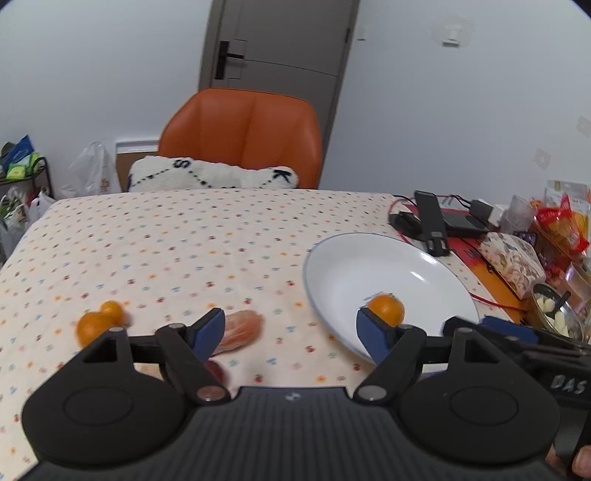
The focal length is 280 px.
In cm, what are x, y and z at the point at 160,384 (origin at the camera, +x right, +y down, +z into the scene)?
(-3.4, 3.5, 5.9)

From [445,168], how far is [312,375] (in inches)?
40.79

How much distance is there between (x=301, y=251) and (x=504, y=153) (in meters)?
0.841

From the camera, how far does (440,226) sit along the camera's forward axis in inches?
17.11

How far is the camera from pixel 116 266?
0.889ft

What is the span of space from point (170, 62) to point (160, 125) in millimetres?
387

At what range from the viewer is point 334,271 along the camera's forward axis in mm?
310

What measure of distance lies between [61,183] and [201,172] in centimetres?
139.7

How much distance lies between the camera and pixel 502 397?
4.6 cm

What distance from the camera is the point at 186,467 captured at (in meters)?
0.035

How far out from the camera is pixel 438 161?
0.977 meters

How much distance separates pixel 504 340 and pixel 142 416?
16.2 centimetres

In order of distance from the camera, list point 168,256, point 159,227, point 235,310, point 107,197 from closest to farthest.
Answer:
point 235,310 → point 168,256 → point 159,227 → point 107,197

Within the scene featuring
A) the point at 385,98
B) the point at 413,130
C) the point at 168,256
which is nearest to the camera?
the point at 168,256

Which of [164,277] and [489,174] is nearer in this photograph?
[164,277]

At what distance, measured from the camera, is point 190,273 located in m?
0.289

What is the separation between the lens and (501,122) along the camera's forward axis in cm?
66.4

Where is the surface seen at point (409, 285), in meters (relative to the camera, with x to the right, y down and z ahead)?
(0.148, 0.048, 0.323)

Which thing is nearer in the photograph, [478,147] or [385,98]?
[478,147]

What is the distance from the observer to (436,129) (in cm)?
95.3

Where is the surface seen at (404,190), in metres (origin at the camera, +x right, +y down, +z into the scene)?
(0.522, -0.264, 1.183)

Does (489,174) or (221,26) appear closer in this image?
(489,174)

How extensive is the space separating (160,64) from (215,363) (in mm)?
1607
